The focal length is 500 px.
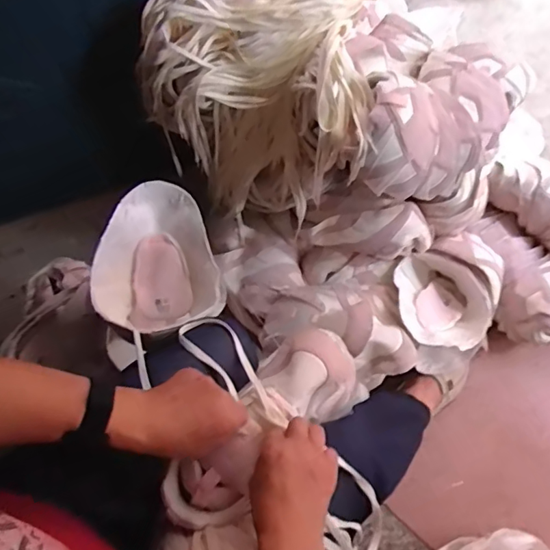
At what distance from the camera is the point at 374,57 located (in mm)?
813

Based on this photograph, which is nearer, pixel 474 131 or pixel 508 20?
pixel 474 131

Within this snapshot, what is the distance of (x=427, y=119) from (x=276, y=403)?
45.5 cm

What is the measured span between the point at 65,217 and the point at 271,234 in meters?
0.475

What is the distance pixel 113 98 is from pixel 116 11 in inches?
7.81

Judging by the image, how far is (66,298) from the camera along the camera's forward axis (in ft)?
2.524

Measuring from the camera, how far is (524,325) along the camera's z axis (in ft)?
3.051

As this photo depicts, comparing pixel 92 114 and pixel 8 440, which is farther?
pixel 92 114

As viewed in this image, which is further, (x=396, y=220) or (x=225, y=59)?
(x=396, y=220)

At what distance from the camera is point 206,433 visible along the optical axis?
45.4cm

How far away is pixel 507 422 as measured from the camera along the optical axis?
3.201ft

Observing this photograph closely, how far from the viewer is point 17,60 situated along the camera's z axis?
604 mm

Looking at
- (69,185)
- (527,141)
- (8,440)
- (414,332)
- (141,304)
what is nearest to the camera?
(8,440)

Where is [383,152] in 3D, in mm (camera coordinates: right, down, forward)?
(149, -168, 688)

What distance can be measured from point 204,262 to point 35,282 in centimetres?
37.1

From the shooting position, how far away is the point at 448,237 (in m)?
0.973

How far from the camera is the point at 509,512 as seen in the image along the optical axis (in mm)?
907

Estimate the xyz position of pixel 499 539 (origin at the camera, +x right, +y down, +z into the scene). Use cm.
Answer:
(35.2, 41.4, 82.0)

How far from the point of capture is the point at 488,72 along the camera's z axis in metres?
0.796

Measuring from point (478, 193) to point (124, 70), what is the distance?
0.631m

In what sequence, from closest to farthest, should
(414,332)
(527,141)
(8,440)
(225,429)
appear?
(8,440) < (225,429) < (414,332) < (527,141)

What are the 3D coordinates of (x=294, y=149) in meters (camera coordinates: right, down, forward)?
(0.033, -0.215, 0.850)

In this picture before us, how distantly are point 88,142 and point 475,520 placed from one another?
36.79 inches
